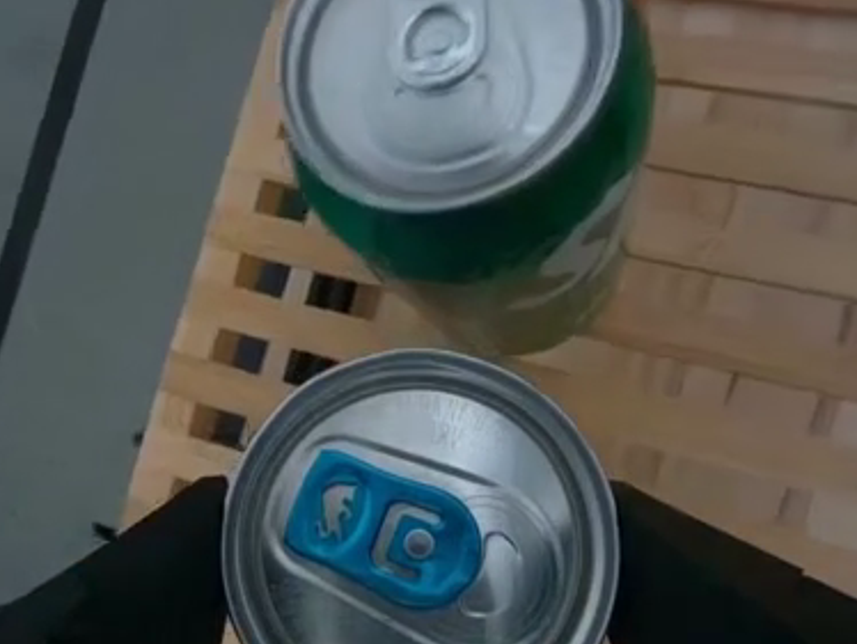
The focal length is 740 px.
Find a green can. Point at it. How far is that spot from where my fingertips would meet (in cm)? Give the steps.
Where the fingertips would meet: at (431, 521), depth ≈ 11.0 cm
Green can: at (466, 76), depth ≈ 11.1 cm
Forward = object depth − fingertip depth = 11.1 − 11.0 = 0.1 cm
Right of the fingertips ≈ 0.6 cm
Down from the fingertips ≈ -6.6 cm
Distance = √(forward² + right² + down²) = √(0.1² + 0.6² + (-6.6)²) = 6.6 cm
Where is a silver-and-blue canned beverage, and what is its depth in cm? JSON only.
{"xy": [420, 514], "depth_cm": 9.4}
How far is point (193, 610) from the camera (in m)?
0.08
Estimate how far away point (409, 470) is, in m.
0.10
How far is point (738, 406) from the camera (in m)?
0.21
